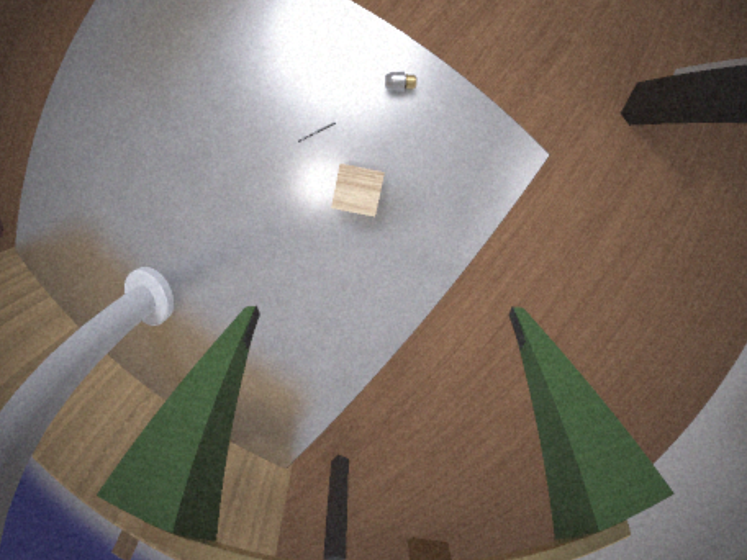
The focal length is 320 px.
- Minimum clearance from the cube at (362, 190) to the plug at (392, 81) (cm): 9.5 cm
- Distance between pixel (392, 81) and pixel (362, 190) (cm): 13.0 cm
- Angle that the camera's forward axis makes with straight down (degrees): 21 degrees
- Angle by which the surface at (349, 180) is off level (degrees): 0 degrees
